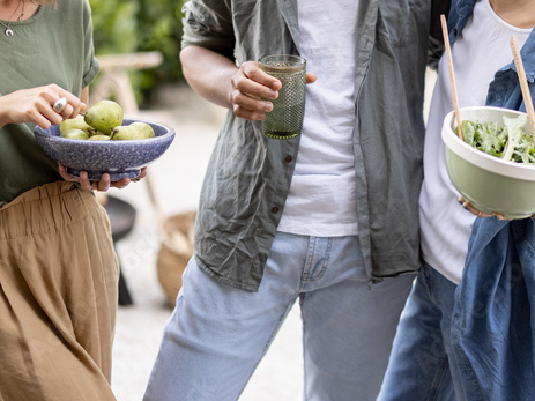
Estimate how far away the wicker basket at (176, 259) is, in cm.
346.5
